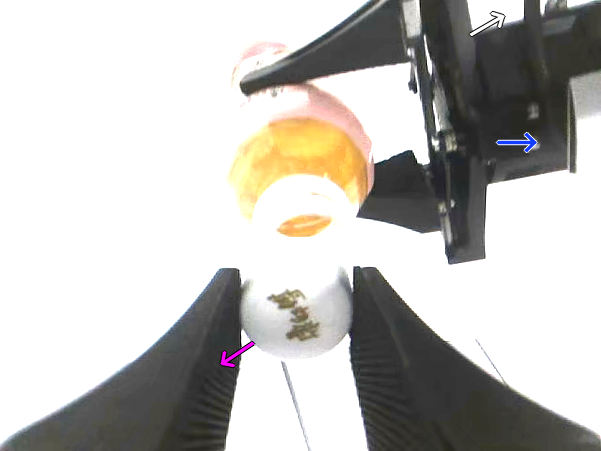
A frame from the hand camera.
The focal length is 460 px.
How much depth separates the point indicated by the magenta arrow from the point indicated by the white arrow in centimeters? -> 26.4 cm
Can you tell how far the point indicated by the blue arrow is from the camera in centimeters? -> 16.5 cm
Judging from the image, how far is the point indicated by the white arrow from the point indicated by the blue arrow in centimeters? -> 23.9 cm
